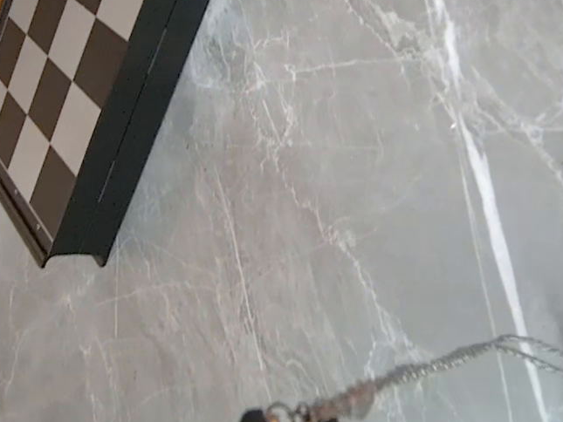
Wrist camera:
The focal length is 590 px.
In this picture, how far from the camera is the point at <405, 407> (millimetres)? Leave out the unit.
Answer: 218
Tell me how far into the scene the point at <469, 77> sits, measured from the camera. Give it in millimetres. Leave out the unit.
Answer: 204
The point at <249, 246> — depth (millimetres)? Leave out the unit.
Answer: 272
Which of the point at <477, 238> or the point at <5, 92> is the shorter distance from the camera?
Answer: point at <477, 238>
Please compute the straight-line distance between the point at <477, 238> and the point at <249, 246>. Give it in millimetres. Leave out the unit.
Answer: 108
Give the depth of the point at <28, 166> relative to the camera. Give it in millimetres. Leave out the unit.
Answer: 337
What's the z-distance of the point at <196, 140> from the camera (millimetres)? Leave out the unit.
Answer: 300
